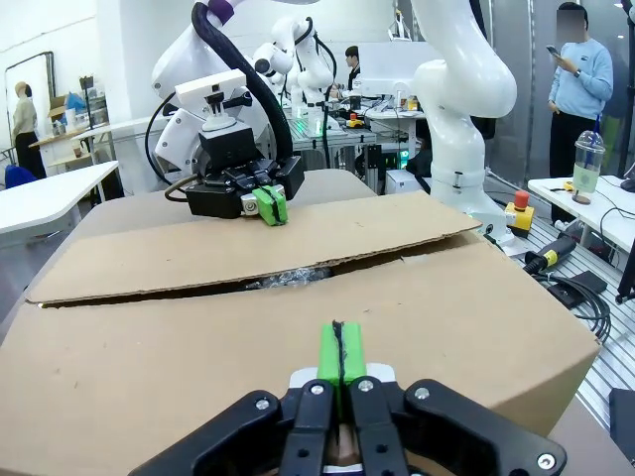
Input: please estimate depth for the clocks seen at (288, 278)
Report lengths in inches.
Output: 9.1 inches.
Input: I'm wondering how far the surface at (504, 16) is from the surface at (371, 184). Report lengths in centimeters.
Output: 234.3 centimeters.
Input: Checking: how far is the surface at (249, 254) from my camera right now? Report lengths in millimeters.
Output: 253 millimeters.
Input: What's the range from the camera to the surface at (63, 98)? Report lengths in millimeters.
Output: 3925 millimeters.
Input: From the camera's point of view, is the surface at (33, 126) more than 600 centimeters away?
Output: No.
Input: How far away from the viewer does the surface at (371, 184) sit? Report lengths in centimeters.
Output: 229.0 centimeters.
